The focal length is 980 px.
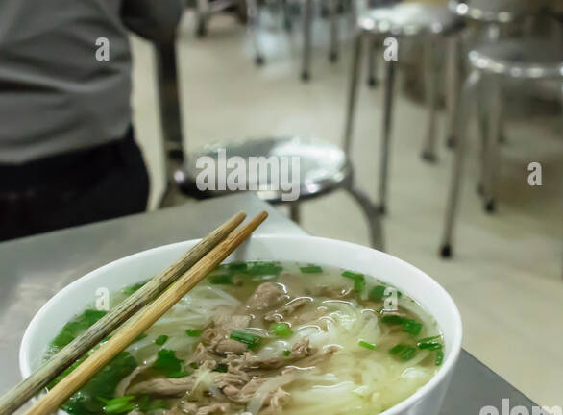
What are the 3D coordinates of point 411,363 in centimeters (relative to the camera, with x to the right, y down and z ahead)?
(10, 12, 76)

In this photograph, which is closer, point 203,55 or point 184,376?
point 184,376

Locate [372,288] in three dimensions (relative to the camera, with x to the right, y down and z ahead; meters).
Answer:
(0.08, 0.07, 0.86)

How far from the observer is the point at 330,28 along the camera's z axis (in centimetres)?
604

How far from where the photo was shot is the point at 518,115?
4.51 metres

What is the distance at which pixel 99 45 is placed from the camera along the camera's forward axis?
187cm

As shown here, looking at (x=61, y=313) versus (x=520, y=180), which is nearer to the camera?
(x=61, y=313)

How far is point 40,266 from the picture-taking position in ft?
3.76

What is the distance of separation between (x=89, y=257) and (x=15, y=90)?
0.70 meters

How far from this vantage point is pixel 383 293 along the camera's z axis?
0.85 meters

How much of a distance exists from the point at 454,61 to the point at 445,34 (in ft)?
2.18

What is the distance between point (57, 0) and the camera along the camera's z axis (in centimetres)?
177

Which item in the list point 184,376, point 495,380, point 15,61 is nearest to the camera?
point 184,376

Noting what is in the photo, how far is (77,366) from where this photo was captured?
683 millimetres

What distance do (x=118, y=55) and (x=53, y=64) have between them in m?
0.17

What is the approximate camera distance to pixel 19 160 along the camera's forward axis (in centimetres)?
178

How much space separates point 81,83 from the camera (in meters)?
1.84

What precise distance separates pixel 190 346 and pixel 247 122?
3.74 meters

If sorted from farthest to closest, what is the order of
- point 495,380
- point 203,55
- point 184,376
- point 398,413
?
point 203,55
point 495,380
point 184,376
point 398,413

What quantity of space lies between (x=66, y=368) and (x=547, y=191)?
3214 millimetres

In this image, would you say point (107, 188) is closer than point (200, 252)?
No

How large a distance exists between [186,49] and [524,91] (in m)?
2.11

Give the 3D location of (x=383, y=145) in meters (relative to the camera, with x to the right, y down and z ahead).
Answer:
(0.37, -0.22, 3.53)
